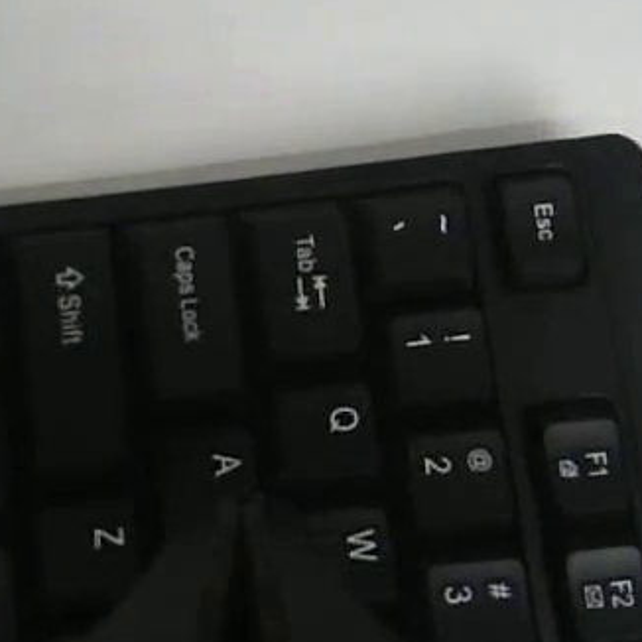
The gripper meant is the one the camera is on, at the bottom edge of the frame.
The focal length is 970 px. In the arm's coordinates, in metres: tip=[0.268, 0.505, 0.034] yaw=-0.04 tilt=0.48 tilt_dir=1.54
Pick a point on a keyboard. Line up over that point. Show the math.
Keyboard: pixel (418, 347)
Going straight down, the gripper lands at: (232, 580)
Error right in the image ≈ 0.028 m
Error up in the image ≈ 0.038 m
Image right, in the arm's axes = (cos(yaw), sin(yaw)) = (cos(-0.04), sin(-0.04)) = (0.999, -0.040)
Image up, in the arm's axes = (-sin(yaw), cos(yaw)) = (0.040, 0.999)
Move = error right × image right + error up × image up = 0.028 × (0.999, -0.040) + 0.038 × (0.040, 0.999) = (0.029, 0.037) m
Target = tip + move = (0.268, 0.505) + (0.029, 0.037) = (0.297, 0.542) m
Length of the move = √(0.029² + 0.037²) = 0.047 m
Lined up before the move (within 0.02 m)? 0.047 ≥ 0.02, so no
